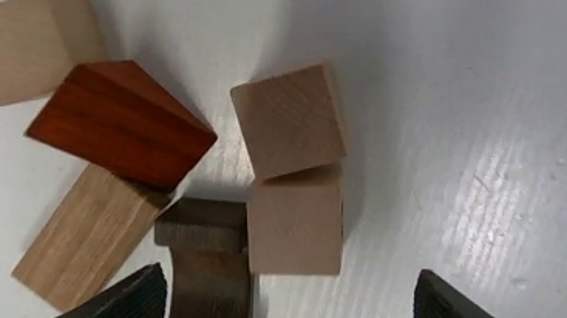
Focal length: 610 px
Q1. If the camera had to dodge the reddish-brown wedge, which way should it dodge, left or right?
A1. Right.

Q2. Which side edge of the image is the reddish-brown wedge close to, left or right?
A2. Left.

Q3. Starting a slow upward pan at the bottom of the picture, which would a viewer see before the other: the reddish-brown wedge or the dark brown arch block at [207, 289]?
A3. The dark brown arch block.

